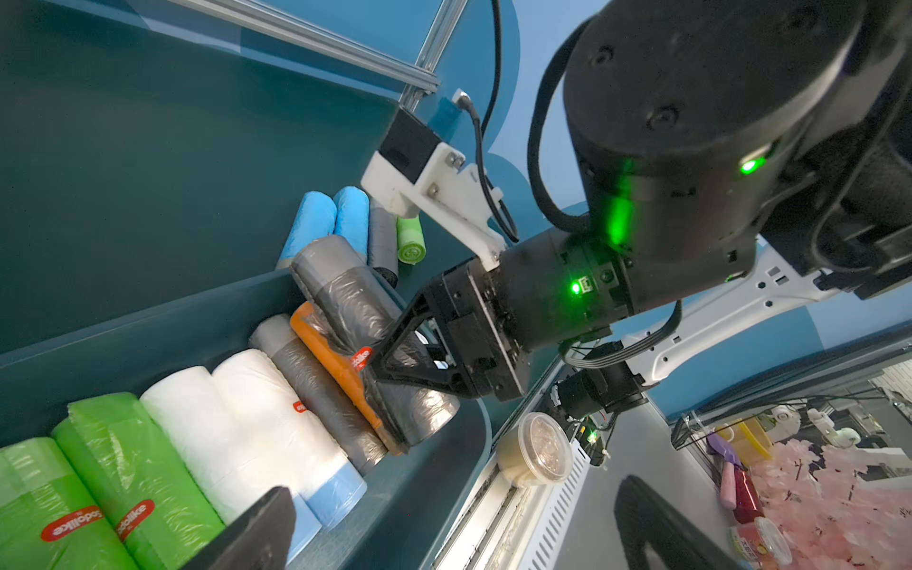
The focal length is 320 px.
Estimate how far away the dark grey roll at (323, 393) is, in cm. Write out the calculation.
Actual size ≈ 15.0 cm
Edges: (262, 322), (380, 459)
Size in pixels = √((380 − 262)² + (459 − 322)²) = 181 px
Depth = focal length × actual size ÷ size in pixels = 320 × 15.0 ÷ 181 = 26.5 cm
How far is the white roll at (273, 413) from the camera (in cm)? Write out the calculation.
Actual size ≈ 11.6 cm
Edges: (229, 358), (327, 480)
Size in pixels = √((327 − 229)² + (480 − 358)²) = 156 px
Depth = focal length × actual size ÷ size in pixels = 320 × 11.6 ÷ 156 = 23.8 cm
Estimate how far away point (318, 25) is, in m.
0.596
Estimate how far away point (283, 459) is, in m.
0.233
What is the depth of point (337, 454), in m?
0.252
